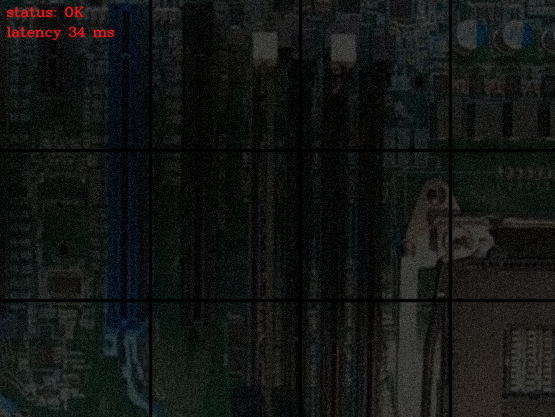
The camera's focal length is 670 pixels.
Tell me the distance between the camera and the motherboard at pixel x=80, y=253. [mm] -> 193 millimeters
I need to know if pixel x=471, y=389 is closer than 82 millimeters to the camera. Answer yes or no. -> no
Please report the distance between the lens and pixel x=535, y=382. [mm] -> 203 millimeters
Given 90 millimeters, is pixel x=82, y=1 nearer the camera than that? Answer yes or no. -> no
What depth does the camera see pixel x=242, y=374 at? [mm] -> 198 millimeters
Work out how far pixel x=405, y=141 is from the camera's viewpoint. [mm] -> 195 millimeters
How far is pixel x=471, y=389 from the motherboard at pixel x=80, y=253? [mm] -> 120 millimeters
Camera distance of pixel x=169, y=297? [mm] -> 195 millimeters
